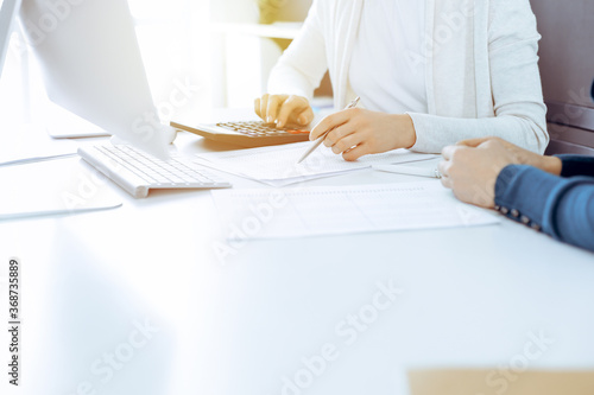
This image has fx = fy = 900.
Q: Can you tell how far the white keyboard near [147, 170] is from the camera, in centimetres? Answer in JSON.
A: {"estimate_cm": 107.7}
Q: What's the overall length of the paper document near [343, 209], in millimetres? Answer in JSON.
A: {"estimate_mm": 287}
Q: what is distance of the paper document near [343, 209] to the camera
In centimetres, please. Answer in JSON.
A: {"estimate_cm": 95.1}
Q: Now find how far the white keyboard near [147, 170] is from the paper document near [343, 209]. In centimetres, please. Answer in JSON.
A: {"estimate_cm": 26.5}
